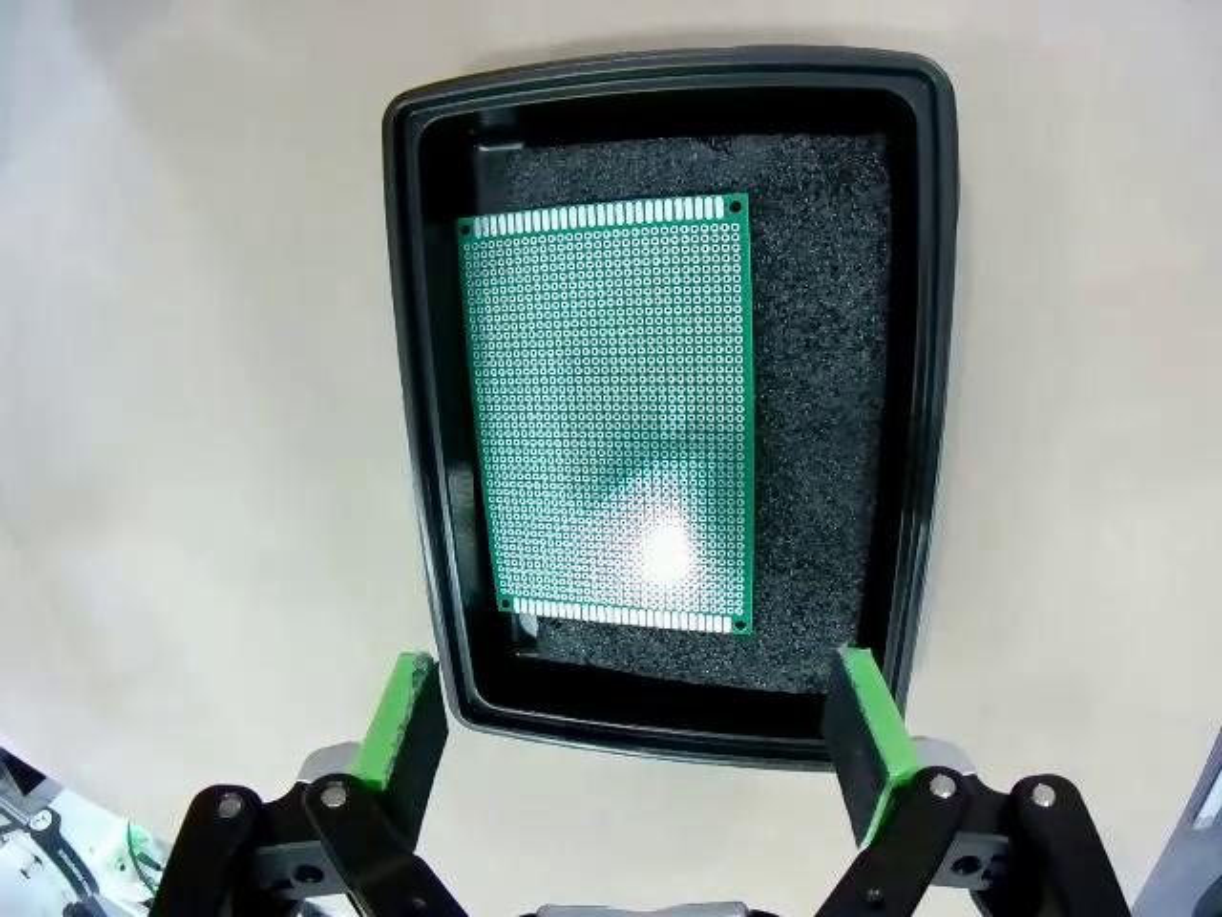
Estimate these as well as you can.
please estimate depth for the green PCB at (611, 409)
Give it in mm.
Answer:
186
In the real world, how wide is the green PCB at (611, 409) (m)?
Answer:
0.078
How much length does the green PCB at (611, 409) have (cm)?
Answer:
12.1
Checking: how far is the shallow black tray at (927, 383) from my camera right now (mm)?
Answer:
147
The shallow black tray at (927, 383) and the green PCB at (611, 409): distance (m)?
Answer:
0.083
